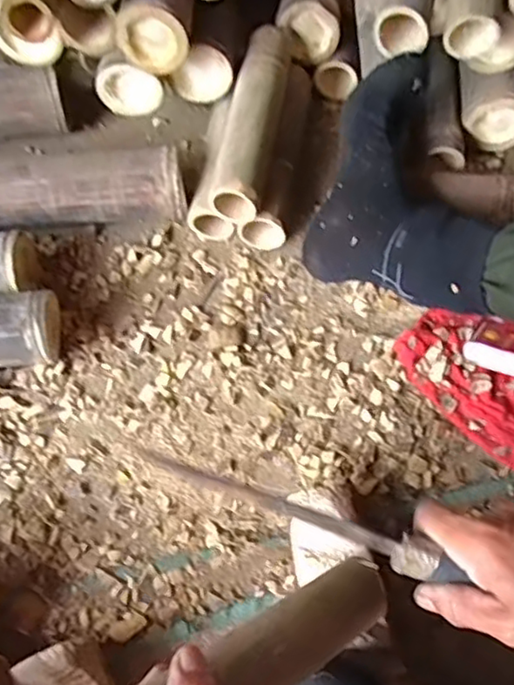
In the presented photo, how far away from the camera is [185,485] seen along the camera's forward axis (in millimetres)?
615

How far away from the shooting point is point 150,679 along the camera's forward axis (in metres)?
0.373

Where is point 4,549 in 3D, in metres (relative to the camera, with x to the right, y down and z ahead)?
(-0.239, 0.197, 0.586)

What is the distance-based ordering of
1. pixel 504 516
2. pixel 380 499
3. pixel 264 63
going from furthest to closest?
pixel 264 63, pixel 380 499, pixel 504 516

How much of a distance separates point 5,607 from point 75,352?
0.260 m

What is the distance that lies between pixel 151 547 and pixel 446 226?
412 mm

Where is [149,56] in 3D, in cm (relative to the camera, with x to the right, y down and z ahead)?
(-11.1, -29.3, 69.8)

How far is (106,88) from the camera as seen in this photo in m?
0.748

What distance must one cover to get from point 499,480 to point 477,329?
6.25 inches

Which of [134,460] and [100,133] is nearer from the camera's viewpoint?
[134,460]

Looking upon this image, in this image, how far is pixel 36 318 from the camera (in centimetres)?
62.3

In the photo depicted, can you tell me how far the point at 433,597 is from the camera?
0.381 metres

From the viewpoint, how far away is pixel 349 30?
0.806m

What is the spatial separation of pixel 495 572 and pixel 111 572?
0.363 meters

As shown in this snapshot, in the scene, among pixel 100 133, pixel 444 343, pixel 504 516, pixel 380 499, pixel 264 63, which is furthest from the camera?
pixel 100 133

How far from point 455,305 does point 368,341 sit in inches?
4.13

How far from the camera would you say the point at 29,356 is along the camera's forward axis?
63.4 centimetres

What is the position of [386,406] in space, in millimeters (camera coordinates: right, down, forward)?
(133, 68, 645)

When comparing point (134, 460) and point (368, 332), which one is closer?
point (134, 460)

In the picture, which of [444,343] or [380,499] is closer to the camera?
[380,499]

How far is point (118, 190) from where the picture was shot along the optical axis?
710mm

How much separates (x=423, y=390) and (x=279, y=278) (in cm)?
20.5

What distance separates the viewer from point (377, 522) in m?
0.577
